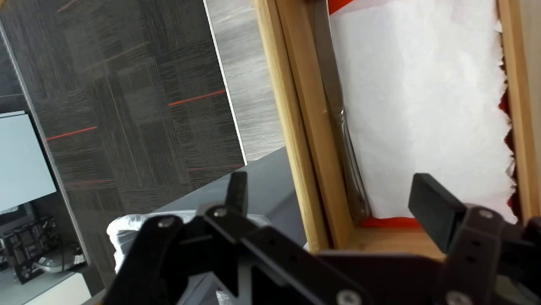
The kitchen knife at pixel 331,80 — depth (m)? 0.299 meters
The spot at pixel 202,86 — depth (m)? 1.381 meters
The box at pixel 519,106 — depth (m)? 0.230 meters
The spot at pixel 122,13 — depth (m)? 1.492 meters
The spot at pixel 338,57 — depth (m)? 0.290 meters
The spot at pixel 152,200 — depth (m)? 1.784 meters
